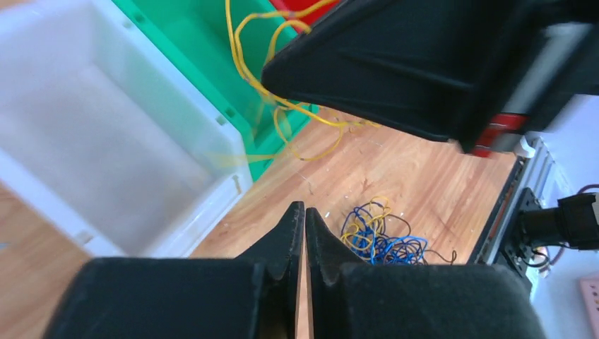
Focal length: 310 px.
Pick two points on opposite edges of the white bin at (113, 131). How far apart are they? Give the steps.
True size ≈ 12.1 cm
Edge pixels: (25, 201), (167, 60)
Apparent size = √((167 − 25)² + (201 − 60)²) = 200 px
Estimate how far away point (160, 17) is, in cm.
29.5
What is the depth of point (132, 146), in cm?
26.0
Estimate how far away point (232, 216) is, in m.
0.292
